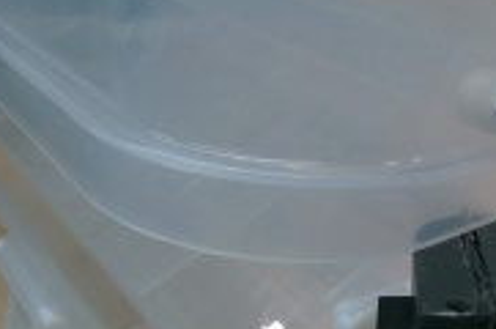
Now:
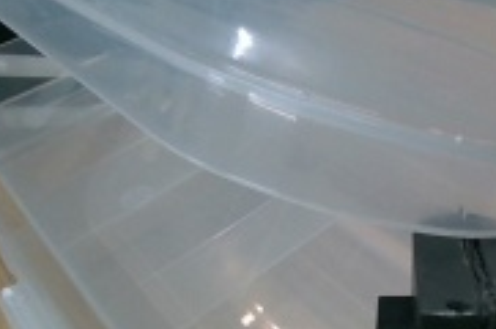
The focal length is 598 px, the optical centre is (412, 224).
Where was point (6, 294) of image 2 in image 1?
out of view
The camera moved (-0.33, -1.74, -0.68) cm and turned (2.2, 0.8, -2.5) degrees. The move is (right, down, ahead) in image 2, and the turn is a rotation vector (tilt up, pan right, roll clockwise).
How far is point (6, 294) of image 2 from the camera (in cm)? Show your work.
Match in image 1: out of view, so can't triangulate
Depth ~ 22.9 cm
